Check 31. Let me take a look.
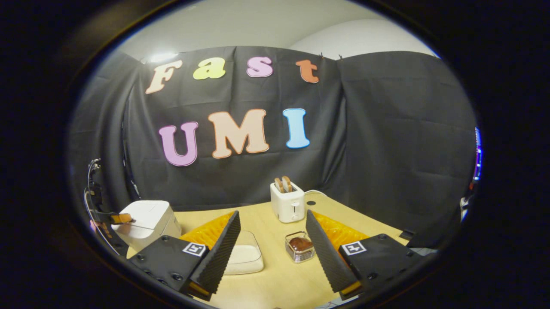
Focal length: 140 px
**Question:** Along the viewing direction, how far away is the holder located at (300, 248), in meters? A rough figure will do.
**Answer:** 0.31 metres.

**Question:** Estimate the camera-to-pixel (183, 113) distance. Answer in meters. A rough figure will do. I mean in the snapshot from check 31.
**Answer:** 0.63 metres.

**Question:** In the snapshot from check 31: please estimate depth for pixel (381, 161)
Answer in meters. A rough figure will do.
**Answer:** 0.76 metres.

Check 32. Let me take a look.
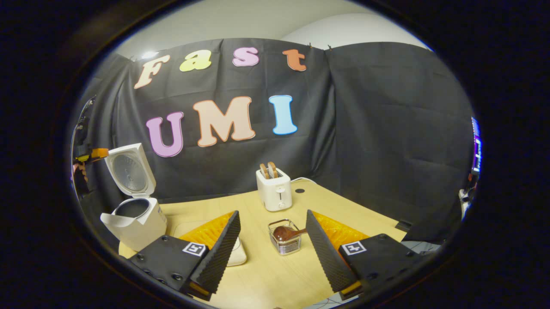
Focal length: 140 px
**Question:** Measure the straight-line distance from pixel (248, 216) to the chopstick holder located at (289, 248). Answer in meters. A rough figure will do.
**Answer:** 0.26 metres.

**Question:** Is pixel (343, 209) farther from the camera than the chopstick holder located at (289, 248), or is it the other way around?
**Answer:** Pixel (343, 209).

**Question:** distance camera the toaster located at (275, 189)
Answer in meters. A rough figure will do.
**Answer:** 0.52 metres.

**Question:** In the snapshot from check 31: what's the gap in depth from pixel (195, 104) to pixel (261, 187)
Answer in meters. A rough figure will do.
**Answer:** 0.22 metres.

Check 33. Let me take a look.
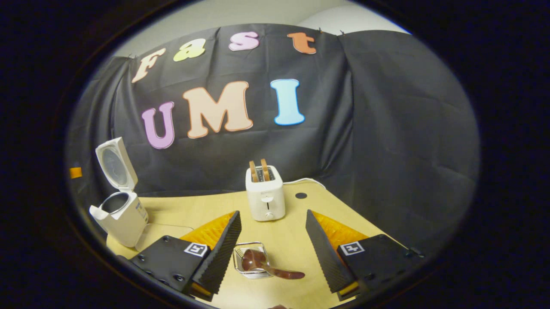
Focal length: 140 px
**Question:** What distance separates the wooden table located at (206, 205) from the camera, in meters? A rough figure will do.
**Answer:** 0.52 metres.

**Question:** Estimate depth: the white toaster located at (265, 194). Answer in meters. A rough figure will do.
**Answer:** 0.39 metres.

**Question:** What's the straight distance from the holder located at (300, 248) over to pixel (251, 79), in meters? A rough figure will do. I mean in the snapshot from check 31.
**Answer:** 1.03 metres.

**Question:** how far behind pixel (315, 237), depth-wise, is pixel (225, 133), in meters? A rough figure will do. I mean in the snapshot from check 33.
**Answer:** 0.56 metres.

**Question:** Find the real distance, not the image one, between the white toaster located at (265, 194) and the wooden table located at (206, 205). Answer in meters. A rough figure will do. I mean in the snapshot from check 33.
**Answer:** 0.33 metres.

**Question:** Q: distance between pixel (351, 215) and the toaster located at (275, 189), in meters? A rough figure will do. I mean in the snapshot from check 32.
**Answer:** 0.34 metres.

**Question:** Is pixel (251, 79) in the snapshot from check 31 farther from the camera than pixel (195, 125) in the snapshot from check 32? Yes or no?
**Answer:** Yes.

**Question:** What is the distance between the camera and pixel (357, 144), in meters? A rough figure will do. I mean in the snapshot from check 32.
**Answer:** 0.88 metres.

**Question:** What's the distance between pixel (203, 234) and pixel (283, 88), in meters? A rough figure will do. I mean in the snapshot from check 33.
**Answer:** 0.77 metres.

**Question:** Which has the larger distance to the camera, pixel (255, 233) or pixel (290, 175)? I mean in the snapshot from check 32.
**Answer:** Pixel (290, 175).

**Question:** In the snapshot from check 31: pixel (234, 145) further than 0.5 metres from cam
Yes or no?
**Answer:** Yes.

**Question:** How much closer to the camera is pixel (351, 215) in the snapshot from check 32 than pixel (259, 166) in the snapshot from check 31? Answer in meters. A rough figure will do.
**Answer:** 0.39 metres.

